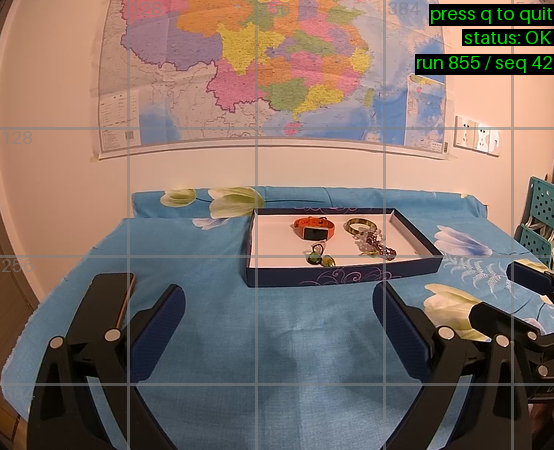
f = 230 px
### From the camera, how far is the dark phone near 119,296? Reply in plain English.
Somewhere near 9.5 inches.

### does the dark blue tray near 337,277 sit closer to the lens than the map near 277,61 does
Yes.

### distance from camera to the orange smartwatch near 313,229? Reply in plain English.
About 15.3 inches from the camera.

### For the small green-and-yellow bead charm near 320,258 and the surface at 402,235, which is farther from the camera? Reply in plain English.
The surface at 402,235 lies farther out.

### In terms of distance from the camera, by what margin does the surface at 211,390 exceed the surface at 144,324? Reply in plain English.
Roughly 3.6 inches.

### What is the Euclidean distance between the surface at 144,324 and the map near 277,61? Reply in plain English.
Roughly 19.9 inches.

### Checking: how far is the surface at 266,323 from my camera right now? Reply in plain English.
Depth: 9.5 inches.

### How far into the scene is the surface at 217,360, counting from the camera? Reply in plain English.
The surface at 217,360 sits about 7.6 inches away.

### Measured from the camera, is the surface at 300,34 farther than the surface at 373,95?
No.

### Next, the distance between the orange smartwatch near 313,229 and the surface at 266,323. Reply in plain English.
Just about 7.6 inches.

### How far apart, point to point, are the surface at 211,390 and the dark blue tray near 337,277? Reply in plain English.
~8.1 inches

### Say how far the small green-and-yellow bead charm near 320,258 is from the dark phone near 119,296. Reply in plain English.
11.5 inches

